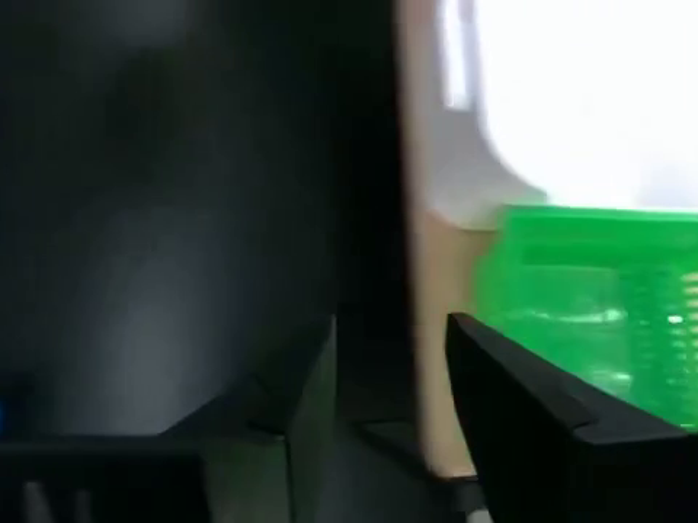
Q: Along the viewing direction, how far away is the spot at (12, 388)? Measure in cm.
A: 31.7 centimetres
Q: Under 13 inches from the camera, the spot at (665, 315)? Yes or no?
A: Yes
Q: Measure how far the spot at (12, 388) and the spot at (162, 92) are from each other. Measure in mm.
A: 241 millimetres
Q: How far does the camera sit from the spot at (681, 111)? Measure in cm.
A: 29.0 centimetres
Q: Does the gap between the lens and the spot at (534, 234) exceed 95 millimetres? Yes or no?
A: Yes
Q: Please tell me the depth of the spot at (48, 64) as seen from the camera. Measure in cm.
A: 36.7 centimetres
